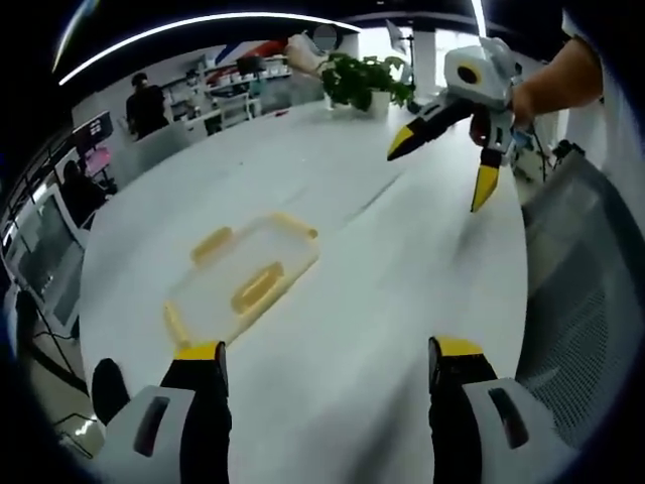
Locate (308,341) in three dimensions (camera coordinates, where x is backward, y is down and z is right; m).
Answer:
(-0.171, 0.084, -0.016)

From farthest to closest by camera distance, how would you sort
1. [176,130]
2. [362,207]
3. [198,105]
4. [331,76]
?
[198,105] → [176,130] → [331,76] → [362,207]

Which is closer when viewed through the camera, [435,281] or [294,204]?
[435,281]

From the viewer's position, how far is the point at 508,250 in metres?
0.215

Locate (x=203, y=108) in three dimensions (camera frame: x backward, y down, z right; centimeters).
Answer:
(-314.5, -273.2, -252.1)

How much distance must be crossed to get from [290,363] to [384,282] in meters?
0.118

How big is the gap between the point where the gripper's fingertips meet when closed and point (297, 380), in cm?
6.7

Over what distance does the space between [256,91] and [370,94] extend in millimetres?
3237

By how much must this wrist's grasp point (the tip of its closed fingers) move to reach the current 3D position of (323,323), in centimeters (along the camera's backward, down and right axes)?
(-5.9, 2.1, -0.2)

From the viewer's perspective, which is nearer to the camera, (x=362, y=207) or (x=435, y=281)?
(x=435, y=281)

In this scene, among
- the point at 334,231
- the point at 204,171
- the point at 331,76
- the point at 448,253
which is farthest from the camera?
the point at 331,76

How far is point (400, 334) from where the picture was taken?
6.57 inches

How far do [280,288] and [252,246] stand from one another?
0.283ft

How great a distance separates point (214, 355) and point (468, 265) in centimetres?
25.3

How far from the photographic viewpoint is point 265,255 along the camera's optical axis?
0.812 ft

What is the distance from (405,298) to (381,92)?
757 millimetres

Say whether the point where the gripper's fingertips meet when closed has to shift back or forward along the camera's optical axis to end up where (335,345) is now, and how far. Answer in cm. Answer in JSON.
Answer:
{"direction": "forward", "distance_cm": 4.2}

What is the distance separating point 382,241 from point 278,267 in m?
0.126

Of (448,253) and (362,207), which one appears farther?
(362,207)

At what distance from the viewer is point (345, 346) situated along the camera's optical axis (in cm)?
16.5

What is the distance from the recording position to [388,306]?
189 millimetres

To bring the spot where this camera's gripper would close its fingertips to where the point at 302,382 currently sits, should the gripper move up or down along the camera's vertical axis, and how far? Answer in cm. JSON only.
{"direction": "down", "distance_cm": 6.1}

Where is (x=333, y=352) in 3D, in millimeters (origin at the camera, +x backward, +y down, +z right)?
(-162, 91, 5)

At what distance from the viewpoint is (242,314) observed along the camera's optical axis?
6.88 inches

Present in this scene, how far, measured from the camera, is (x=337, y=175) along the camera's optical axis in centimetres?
37.7

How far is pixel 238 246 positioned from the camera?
0.263 m

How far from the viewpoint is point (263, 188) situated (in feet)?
1.219
